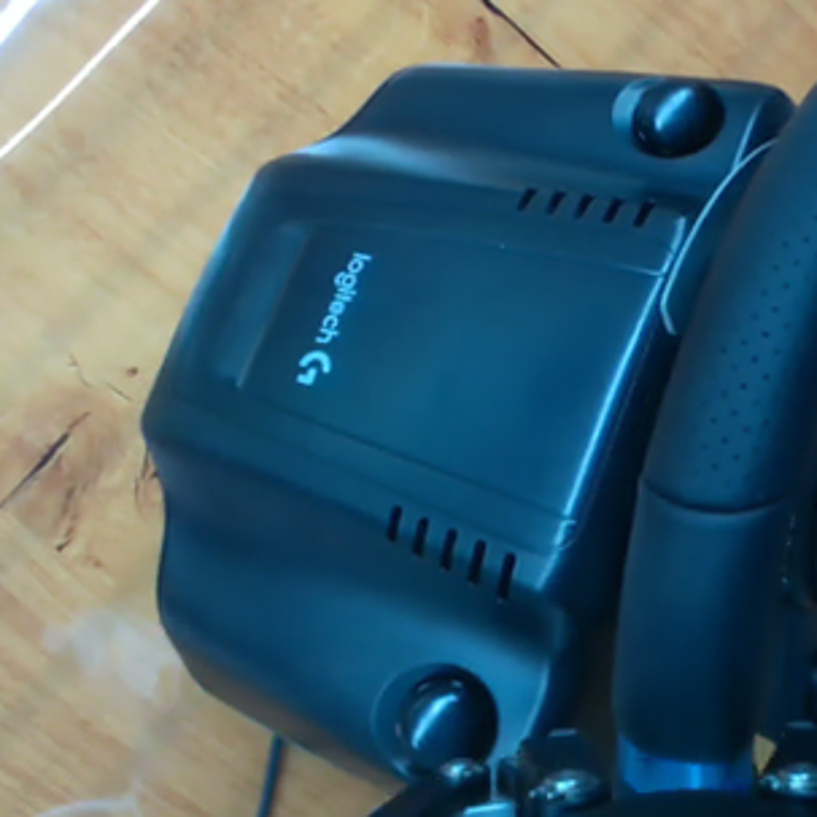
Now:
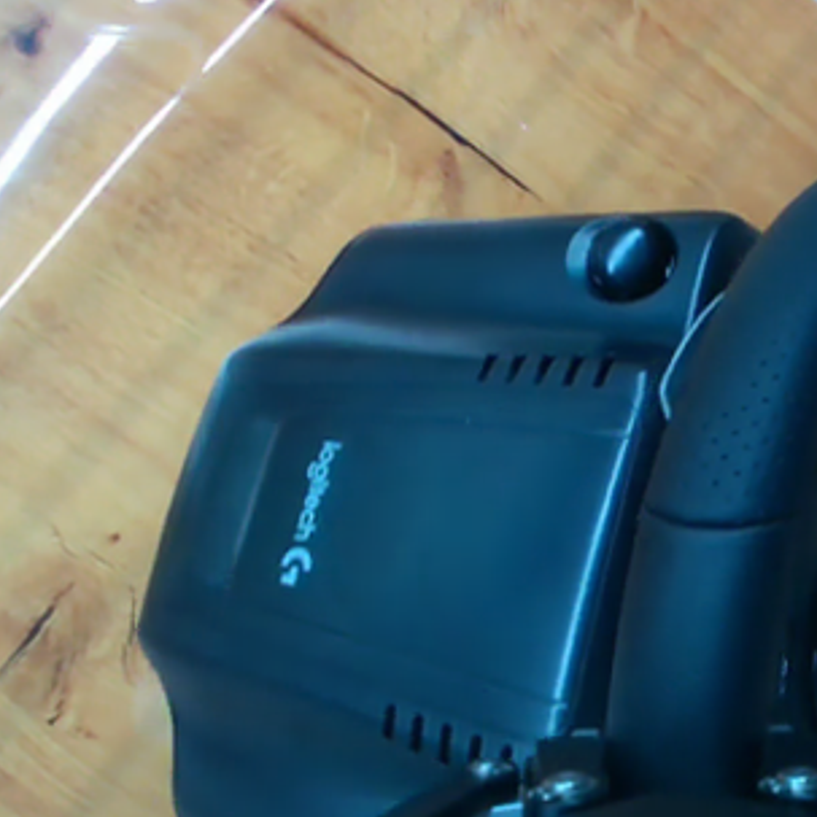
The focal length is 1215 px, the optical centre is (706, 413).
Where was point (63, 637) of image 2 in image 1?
[76, 465]
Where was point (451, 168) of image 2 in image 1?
[482, 36]
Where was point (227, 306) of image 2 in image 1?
[255, 151]
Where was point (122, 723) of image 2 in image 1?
[130, 555]
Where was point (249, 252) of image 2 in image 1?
[279, 99]
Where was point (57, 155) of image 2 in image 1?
out of view
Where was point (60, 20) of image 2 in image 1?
out of view
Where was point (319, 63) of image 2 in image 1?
out of view
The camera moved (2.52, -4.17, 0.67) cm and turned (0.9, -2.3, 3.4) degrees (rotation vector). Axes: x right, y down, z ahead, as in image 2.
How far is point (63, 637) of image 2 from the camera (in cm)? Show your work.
In image 1: (76, 465)
Lens distortion: small
With the camera's turn undone = (76, 465) rotated by (-0.9, 2.3, -3.4) degrees = (141, 518)
Parallax in y = 518 - 637 = -119 px
Pixels from centre = 518 - 413 = 105 px
Depth = (focal length * move down - pixels from centre * move ahead) / parallax = (1215 * (-4.17) - 105 * 0.67) / (-119) = (-5066.55 - 70.35) / (-119) = -5136.9 / (-119) = 43.2 cm
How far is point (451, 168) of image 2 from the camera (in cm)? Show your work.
In image 1: (482, 36)
Lens distortion: small
With the camera's turn undone = (482, 36) rotated by (-0.9, 2.3, -3.4) degrees = (512, 72)
Parallax in y = 72 - 168 = -96 px
Pixels from centre = 72 - 413 = -341 px
Depth = (focal length * move down - pixels from centre * move ahead) / parallax = (1215 * (-4.17) - (-341) * 0.67) / (-96) = (-5066.55 - (-228.47)) / (-96) = -4838.08 / (-96) = 50.4 cm
